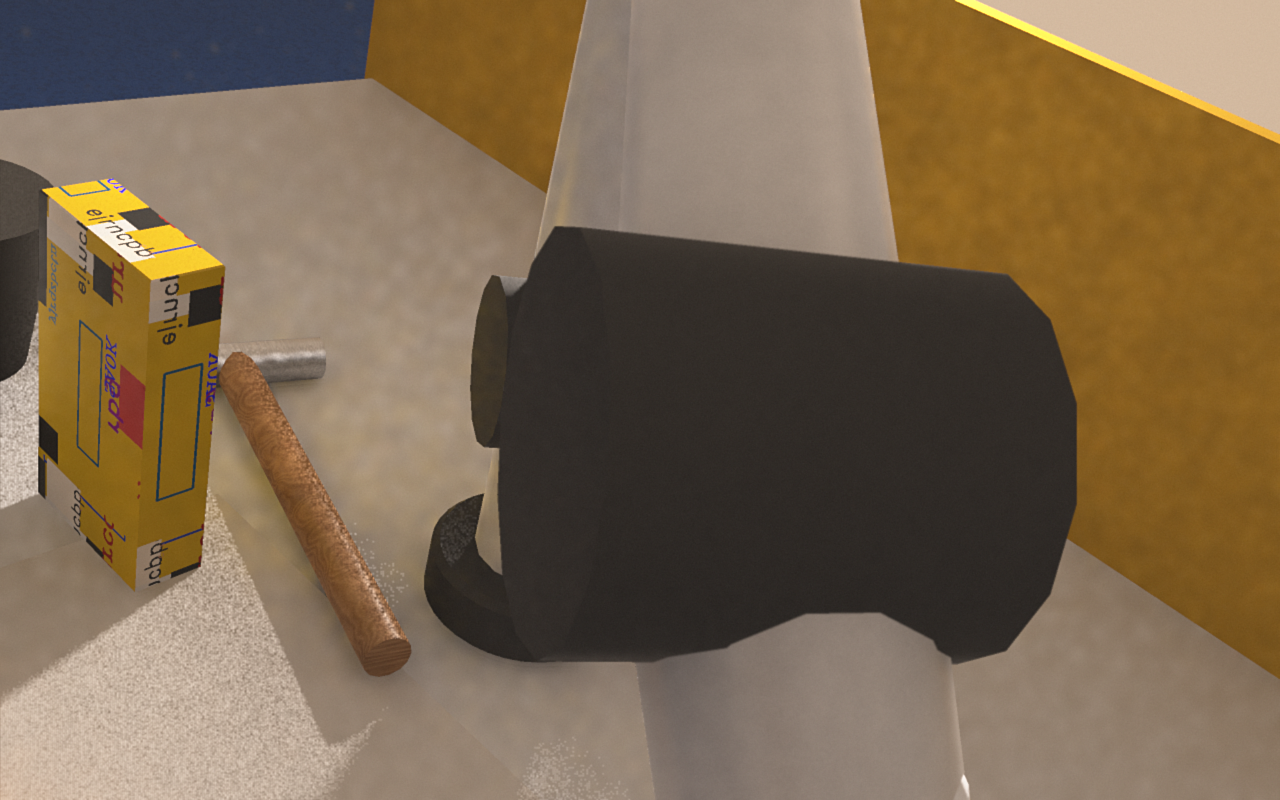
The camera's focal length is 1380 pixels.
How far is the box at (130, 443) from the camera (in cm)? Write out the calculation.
Actual size: about 19.4 cm
Opposite edges: (130, 587), (132, 194)
Size in the image = sqrt((132 - 130)^2 + (587 - 194)^2) = 393 px
Depth = focal length * actual size / size in the image = 1380 * 19.4 / 393 = 68.1 cm
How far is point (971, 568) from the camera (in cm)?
25.1
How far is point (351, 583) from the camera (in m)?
0.693
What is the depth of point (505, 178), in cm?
122.3
